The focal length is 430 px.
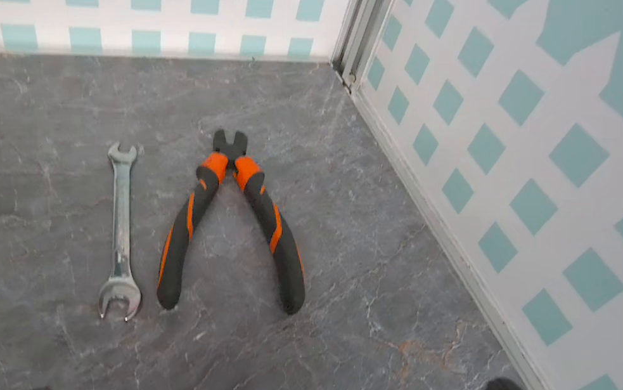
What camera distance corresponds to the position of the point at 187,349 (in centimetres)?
23.9

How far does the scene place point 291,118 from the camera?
0.407 metres

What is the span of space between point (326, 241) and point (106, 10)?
12.29 inches

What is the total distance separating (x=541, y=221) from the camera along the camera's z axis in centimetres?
34.0

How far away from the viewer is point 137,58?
401 mm

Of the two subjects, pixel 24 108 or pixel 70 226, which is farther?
pixel 24 108

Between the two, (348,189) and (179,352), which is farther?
(348,189)

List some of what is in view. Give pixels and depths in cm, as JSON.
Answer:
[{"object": "wrench", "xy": [120, 228], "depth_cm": 27.2}]

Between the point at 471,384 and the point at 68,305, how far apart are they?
0.813 ft

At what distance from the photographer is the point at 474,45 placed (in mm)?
381

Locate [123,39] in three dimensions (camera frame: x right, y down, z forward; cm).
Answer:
(-20.2, -15.6, 43.1)

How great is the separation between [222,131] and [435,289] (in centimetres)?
20.2

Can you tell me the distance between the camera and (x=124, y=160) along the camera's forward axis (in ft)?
1.013

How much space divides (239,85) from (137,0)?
0.435ft

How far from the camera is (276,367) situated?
0.248m

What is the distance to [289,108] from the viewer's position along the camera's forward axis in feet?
1.371

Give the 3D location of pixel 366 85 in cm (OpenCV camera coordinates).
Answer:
(6.4, -12.7, 53.5)

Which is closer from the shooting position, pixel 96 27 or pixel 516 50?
pixel 516 50
